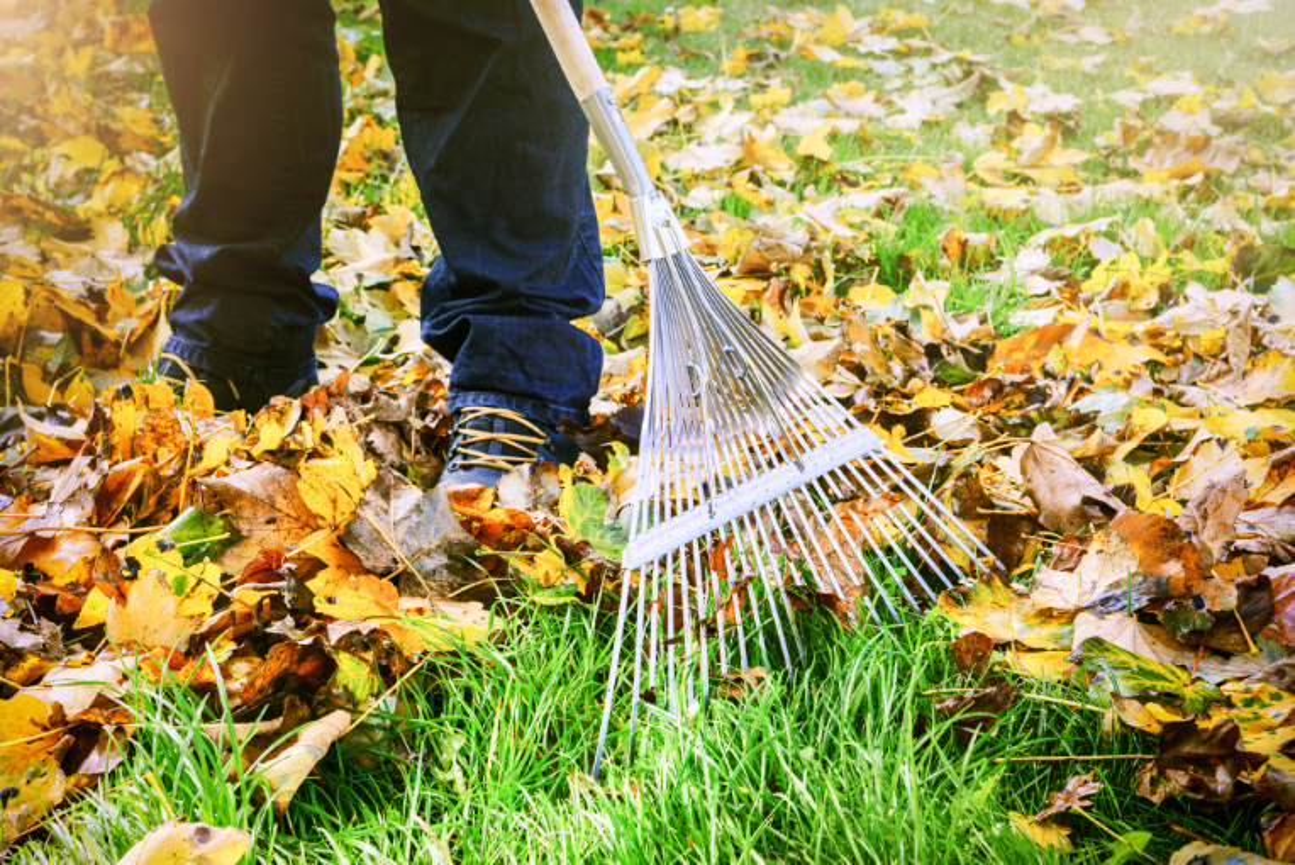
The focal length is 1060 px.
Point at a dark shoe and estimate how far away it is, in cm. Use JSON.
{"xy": [229, 387], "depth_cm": 140.4}
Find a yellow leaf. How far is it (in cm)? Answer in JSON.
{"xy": [302, 757], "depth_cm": 82.4}
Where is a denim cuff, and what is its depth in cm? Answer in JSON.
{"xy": [238, 368], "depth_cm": 139.1}
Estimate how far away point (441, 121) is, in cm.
121.0
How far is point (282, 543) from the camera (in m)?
1.044
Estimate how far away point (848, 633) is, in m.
0.937
